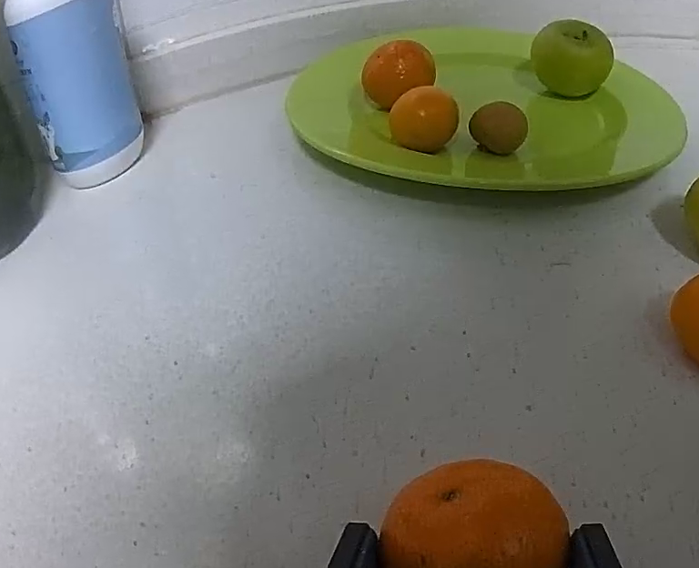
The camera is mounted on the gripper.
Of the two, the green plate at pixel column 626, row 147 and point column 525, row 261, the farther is the green plate at pixel column 626, row 147.
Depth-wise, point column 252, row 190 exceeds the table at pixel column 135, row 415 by 0.09 m.
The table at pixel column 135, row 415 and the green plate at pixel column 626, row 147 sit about 0.25 m from each other.
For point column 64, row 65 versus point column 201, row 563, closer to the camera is point column 201, row 563.
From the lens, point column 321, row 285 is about 0.21 m away.
